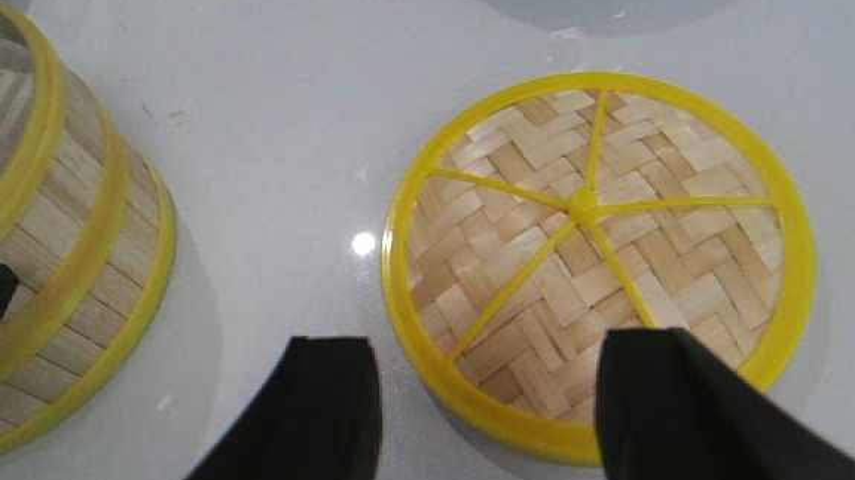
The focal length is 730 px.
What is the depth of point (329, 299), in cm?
40.9
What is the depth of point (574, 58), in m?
0.478
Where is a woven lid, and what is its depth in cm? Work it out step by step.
Location: (583, 205)
Endpoints: (402, 341), (784, 172)
Apparent size = √((784 − 402)² + (341 − 172)²) = 418 px
True size ≈ 21.8 cm
Depth = focal length × true size ÷ apparent size = 730 × 21.8 ÷ 418 = 38.1 cm
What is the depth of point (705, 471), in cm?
7.9
